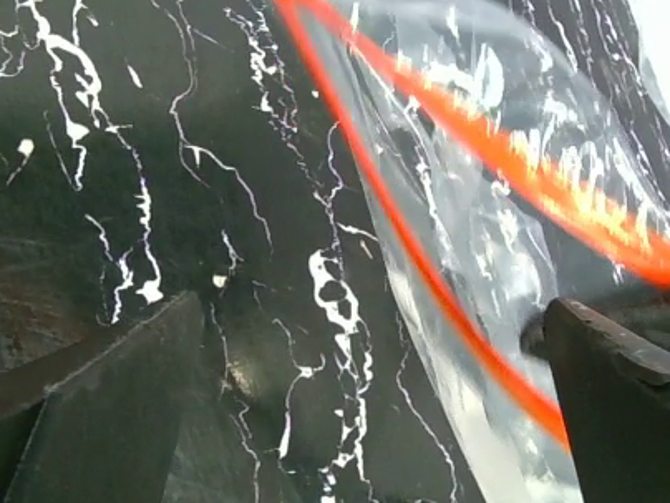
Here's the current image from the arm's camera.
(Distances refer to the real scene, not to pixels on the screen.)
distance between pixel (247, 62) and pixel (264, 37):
2.2 centimeters.
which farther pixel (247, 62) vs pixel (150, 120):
Pixel (247, 62).
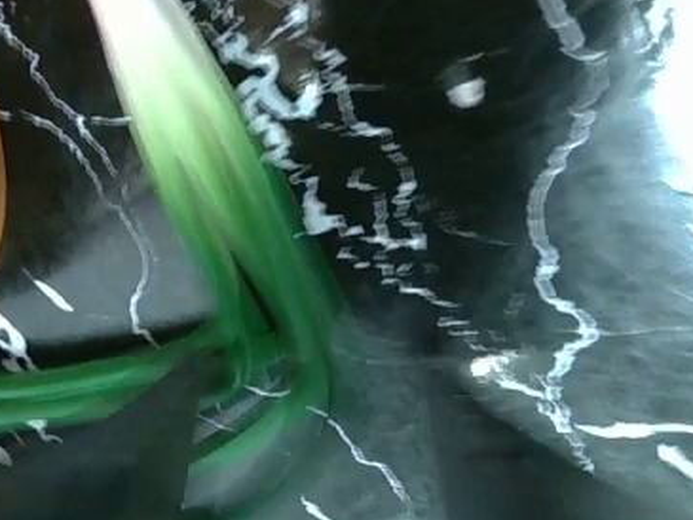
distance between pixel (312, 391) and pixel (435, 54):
7.8 centimeters.
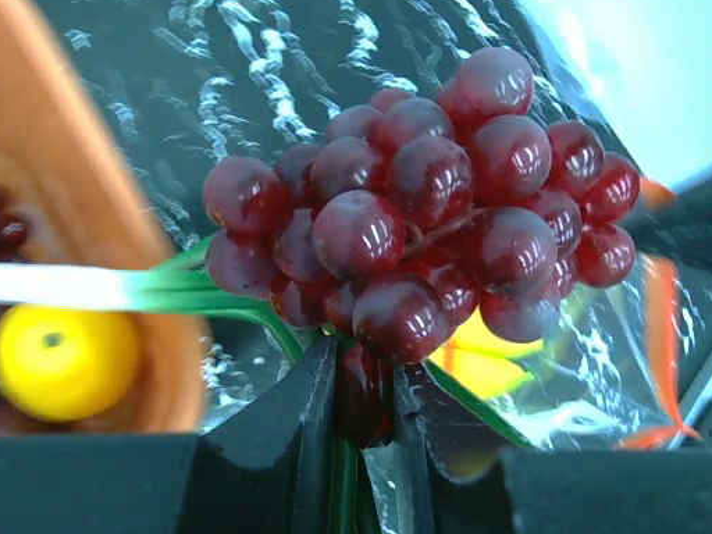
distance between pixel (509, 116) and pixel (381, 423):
8.1 centimeters.
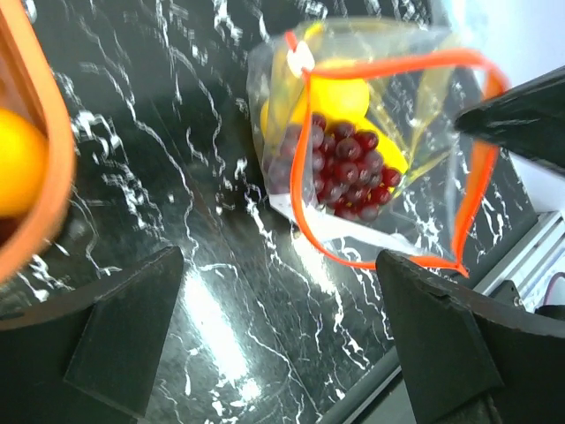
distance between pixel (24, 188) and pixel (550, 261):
75.3 centimeters.
